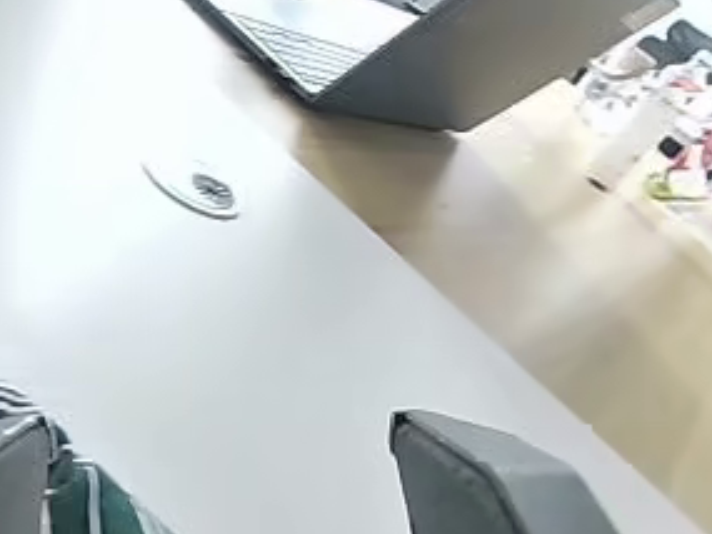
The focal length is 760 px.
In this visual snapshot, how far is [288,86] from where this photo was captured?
0.700m

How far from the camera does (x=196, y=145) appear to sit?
0.467 metres

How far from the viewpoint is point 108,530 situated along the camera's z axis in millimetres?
176

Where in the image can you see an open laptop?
[390, 38]

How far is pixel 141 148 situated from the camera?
1.376ft

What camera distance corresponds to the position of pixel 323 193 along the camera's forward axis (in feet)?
1.729

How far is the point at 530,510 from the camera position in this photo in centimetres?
7.1
